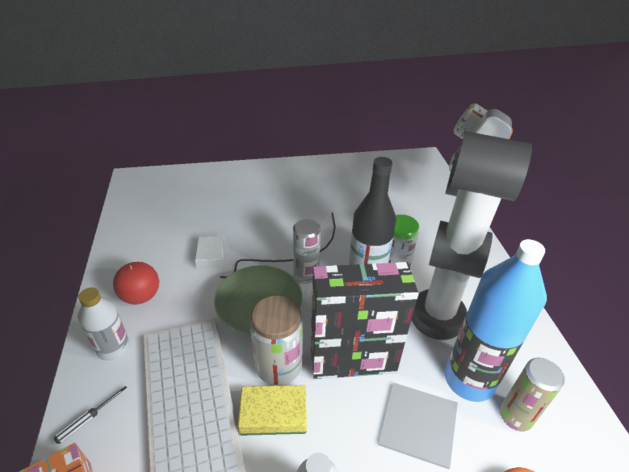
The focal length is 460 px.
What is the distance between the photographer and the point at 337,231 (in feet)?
3.471

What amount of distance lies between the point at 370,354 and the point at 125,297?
45.8 centimetres

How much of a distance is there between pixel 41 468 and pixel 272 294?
0.453 m

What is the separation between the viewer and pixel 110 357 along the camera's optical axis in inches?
31.09

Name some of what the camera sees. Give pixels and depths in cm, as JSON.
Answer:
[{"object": "sponge", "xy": [273, 410], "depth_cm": 70.3}, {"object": "can", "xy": [306, 249], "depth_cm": 86.7}, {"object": "bottle", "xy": [102, 325], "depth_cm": 73.6}]

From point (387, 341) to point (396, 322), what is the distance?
48 mm

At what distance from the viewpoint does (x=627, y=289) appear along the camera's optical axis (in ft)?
6.769

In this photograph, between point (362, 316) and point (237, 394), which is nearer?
point (362, 316)

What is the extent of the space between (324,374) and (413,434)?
16.7 cm

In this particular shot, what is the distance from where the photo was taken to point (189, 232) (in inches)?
41.11

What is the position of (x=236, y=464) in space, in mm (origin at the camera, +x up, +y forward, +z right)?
(-328, 656, -112)

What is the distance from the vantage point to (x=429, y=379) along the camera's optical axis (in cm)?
78.1

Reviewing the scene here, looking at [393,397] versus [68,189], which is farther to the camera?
[68,189]

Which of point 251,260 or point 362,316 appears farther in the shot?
point 251,260

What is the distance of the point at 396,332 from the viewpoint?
2.312 feet

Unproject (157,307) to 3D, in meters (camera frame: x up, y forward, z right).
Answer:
(-0.138, 0.883, -0.302)

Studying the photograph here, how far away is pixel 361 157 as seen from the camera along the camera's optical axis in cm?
129.5

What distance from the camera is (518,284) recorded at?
58.8 cm
